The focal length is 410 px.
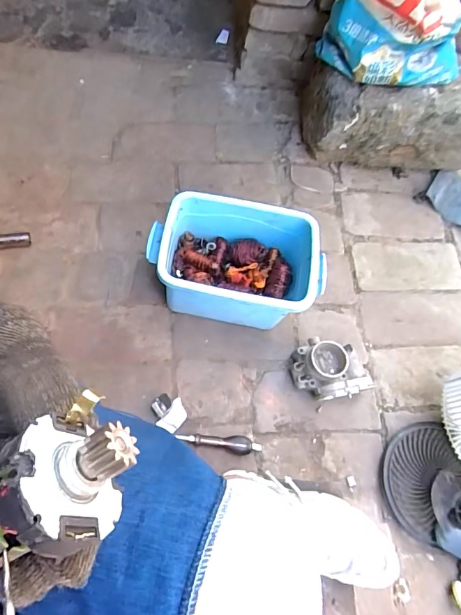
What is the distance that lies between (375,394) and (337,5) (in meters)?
0.71

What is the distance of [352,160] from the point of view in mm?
972

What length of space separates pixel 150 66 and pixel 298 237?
62.6 centimetres

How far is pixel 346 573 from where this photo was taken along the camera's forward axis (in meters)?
0.60

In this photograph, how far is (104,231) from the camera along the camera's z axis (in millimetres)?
853

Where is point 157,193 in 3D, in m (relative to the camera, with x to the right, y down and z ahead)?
(-0.167, -0.251, 0.900)

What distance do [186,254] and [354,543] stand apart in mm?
533

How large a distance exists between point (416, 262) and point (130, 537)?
0.86m

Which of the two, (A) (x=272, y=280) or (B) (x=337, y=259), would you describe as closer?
(A) (x=272, y=280)

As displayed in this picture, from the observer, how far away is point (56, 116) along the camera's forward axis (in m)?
0.95

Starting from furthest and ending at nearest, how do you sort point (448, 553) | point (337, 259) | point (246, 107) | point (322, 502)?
point (246, 107) > point (337, 259) > point (448, 553) > point (322, 502)

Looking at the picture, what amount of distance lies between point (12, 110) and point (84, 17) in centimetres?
36.9

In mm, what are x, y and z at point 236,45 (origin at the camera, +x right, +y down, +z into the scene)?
(3, -652, 1051)

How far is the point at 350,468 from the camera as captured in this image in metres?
0.77

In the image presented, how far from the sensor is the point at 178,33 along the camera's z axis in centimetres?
107.7

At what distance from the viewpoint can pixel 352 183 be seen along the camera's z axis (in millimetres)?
985

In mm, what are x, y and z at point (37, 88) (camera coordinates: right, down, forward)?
(-485, -546, 968)

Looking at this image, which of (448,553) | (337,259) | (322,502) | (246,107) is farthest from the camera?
(246,107)

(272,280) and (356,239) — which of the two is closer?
(272,280)

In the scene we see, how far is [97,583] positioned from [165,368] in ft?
1.77

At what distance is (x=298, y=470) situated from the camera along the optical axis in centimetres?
75.1

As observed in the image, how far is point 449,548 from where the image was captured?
0.72 metres

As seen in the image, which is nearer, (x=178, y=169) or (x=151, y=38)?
(x=178, y=169)
